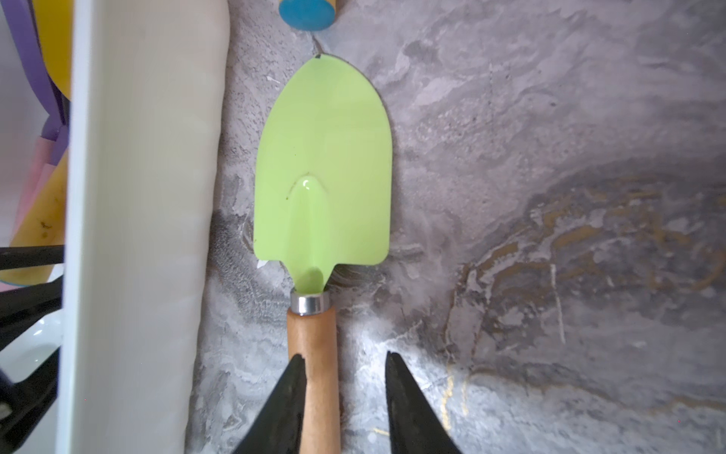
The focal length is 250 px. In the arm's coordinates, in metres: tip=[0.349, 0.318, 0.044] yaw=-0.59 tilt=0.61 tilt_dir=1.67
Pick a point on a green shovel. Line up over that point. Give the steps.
Green shovel: at (326, 148)
Spot straight below the gripper: (374, 337)
Offset right in the picture ≈ -0.020 m
Offset up in the picture ≈ 0.083 m
Picture right, in the arm's axes = (cos(yaw), sin(yaw)) = (cos(-0.59), sin(-0.59)) = (0.831, -0.556)
Picture up, in the arm's axes = (-sin(yaw), cos(yaw)) = (0.556, 0.831)
Move = offset right × picture right + offset up × picture up = -0.020 × (0.831, -0.556) + 0.083 × (0.556, 0.831) = (0.030, 0.080) m
New position = tip + move = (0.349, 0.318) + (0.030, 0.080) = (0.379, 0.398) m
Distance to move = √(0.030² + 0.080²) = 0.085 m
Lined up before the move (within 0.02 m)? 0.085 ≥ 0.02, so no
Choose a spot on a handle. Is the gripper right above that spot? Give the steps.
Handle: at (311, 330)
Spot straight below the gripper: (374, 337)
Offset right in the picture ≈ -0.021 m
Offset up in the picture ≈ 0.009 m
Picture right, in the arm's axes = (cos(yaw), sin(yaw)) = (cos(-0.59), sin(-0.59)) = (0.831, -0.556)
Picture up, in the arm's axes = (-sin(yaw), cos(yaw)) = (0.556, 0.831)
Move = offset right × picture right + offset up × picture up = -0.021 × (0.831, -0.556) + 0.009 × (0.556, 0.831) = (-0.012, 0.019) m
New position = tip + move = (0.349, 0.318) + (-0.012, 0.019) = (0.337, 0.337) m
Distance to move = √((-0.012)² + 0.019²) = 0.022 m
Lined up (within 0.02 m)? 0.022 ≥ 0.02, so no
